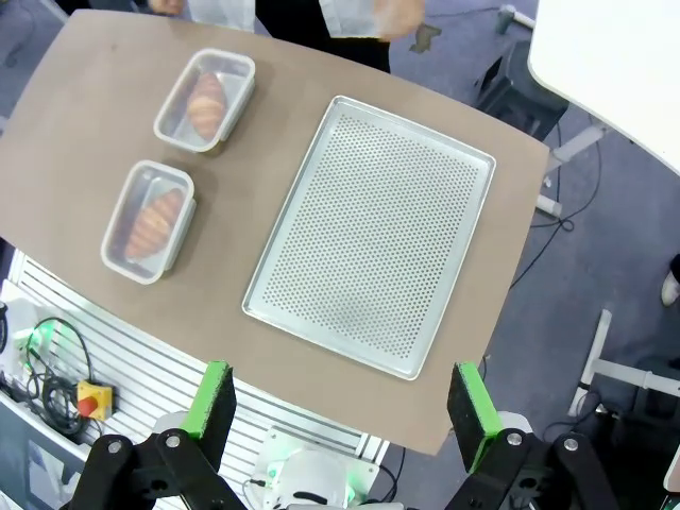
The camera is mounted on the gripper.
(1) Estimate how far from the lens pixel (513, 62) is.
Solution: approx. 114 cm
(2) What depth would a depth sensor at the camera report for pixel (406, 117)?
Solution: approx. 64 cm
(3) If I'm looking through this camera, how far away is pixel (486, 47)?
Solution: approx. 163 cm
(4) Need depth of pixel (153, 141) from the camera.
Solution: approx. 64 cm
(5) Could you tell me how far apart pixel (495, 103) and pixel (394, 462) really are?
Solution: approx. 148 cm
